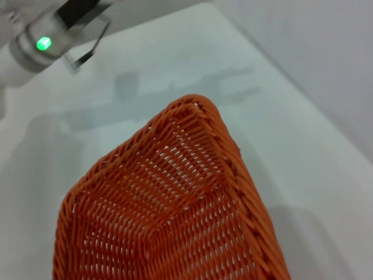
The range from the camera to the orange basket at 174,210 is 449 mm.
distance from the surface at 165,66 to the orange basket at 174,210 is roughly 319 mm
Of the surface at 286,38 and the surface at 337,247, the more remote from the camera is the surface at 286,38.
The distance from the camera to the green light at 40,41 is 449 mm.
